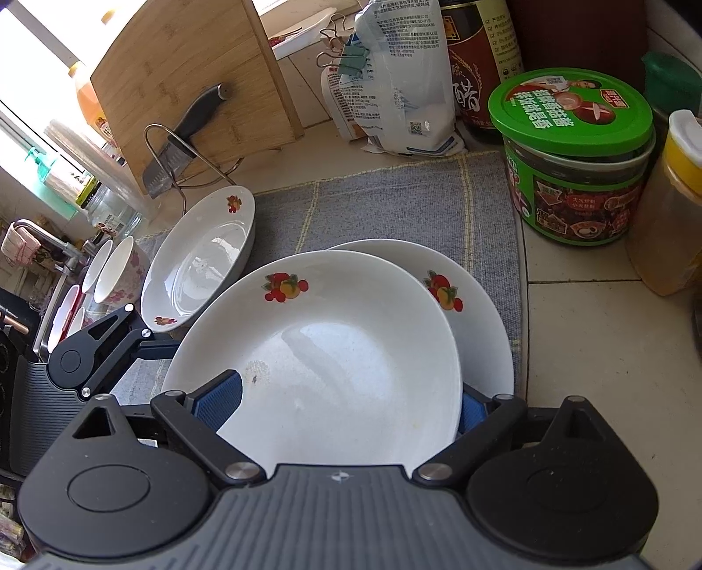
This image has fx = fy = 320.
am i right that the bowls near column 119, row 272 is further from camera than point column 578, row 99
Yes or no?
Yes.
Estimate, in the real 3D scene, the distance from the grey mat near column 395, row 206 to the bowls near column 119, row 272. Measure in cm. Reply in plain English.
Close to 39.0 cm.
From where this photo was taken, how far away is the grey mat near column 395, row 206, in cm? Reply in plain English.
Approximately 24.9 cm.
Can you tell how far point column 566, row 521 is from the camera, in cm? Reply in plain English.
I'd estimate 3.5 cm.
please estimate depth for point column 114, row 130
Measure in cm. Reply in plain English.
38.3 cm or so.
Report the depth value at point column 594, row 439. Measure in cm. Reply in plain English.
6.2 cm, roughly.
